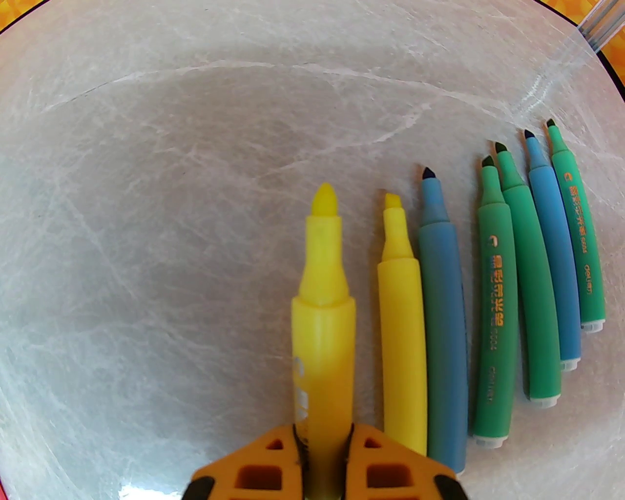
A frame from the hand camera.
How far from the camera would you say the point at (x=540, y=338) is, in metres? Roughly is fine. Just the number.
0.11
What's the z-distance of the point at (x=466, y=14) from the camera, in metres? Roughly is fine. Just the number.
0.16
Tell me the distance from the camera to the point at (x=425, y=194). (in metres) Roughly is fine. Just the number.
0.12
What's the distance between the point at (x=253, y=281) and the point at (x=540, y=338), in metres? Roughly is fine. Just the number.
0.12
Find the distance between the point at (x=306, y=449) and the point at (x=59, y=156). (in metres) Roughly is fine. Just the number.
0.17
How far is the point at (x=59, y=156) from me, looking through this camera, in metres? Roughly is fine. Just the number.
0.12
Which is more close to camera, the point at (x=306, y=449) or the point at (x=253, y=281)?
point at (x=306, y=449)
